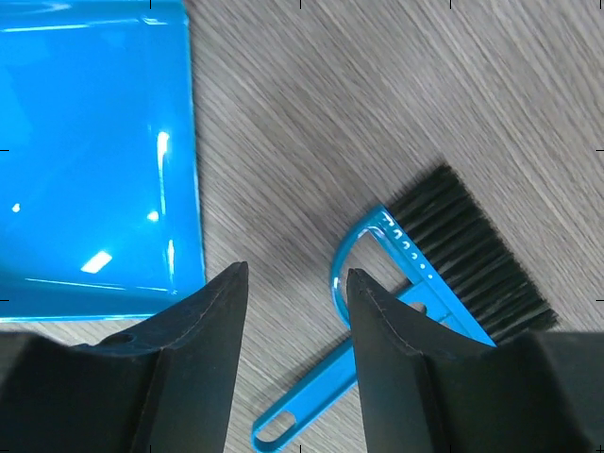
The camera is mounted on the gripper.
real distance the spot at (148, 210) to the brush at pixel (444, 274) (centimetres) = 13.5
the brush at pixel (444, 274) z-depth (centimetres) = 17.2
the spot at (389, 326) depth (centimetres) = 8.3
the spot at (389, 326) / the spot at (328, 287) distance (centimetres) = 9.1
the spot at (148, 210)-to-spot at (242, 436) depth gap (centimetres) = 4.3
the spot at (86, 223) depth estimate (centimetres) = 15.6
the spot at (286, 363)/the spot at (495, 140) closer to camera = spot at (495, 140)
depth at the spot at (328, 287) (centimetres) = 17.4
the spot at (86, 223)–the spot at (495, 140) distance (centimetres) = 17.8
